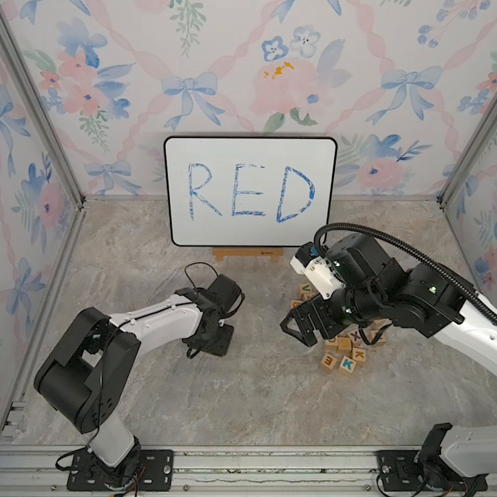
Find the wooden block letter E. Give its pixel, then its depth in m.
(329, 361), 0.875 m
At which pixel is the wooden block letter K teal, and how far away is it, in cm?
(346, 366), 86.7 cm
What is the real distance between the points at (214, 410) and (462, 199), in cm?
96.3
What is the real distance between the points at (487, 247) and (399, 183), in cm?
31.5
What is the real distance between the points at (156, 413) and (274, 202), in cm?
56.8
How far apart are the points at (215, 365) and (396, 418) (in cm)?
41.0
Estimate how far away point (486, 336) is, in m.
0.433
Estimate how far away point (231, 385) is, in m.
0.867
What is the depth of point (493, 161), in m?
1.051
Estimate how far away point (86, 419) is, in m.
0.452
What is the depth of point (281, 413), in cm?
83.1
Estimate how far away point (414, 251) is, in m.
0.457
